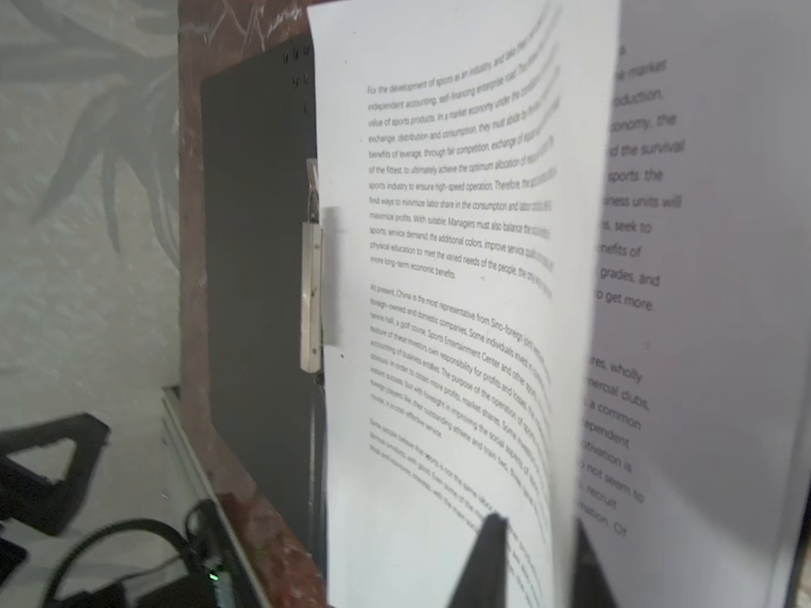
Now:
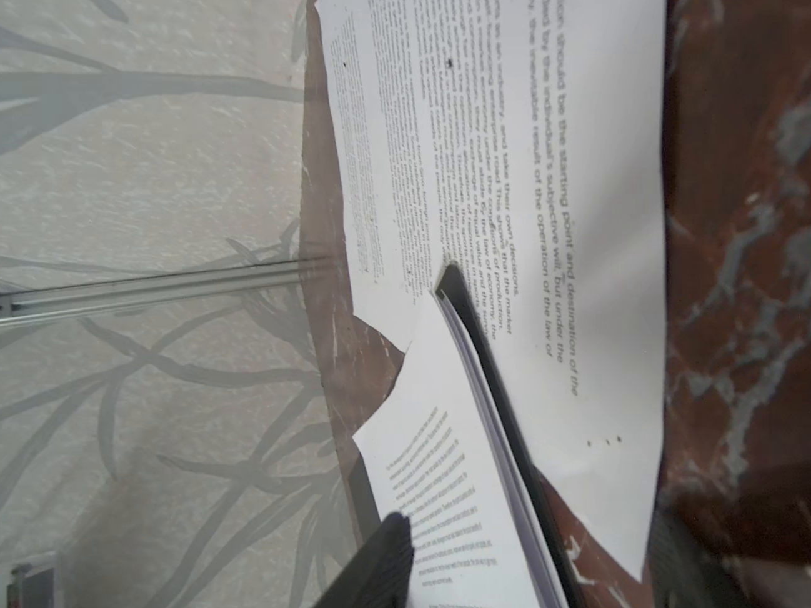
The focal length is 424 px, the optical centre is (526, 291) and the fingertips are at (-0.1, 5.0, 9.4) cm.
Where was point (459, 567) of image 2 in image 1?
[486, 266]
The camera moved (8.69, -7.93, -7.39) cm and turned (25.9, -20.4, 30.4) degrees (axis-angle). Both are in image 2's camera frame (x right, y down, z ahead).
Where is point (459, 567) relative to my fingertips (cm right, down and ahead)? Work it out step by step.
Match in image 1: (486, 266)
Lens distortion: small
Without the rotation = (486, 266) rotated by (-25.9, 20.4, -30.4) degrees = (685, 445)
Parallax in x = 685 - 459 = 226 px
Pixels from centre = 685 - 526 = 159 px
Depth = (focal length × move right - pixels from centre × move ahead) / parallax = (424 × 8.69 - 159 × (-7.39)) / 226 = (3684.56 - (-1175.01)) / 226 = 4859.57 / 226 = 21.5 cm
Right of the camera ≈ -3.4 cm
Down from the camera ≈ 13.1 cm
From the fingertips = (right, down, depth) - fingertips = (-3.4, 13.1, 21.5) - (-0.1, 5.0, 9.4) = (-3.3, 8.1, 12.1) cm
If I closed now, would that point be between the fingertips? no
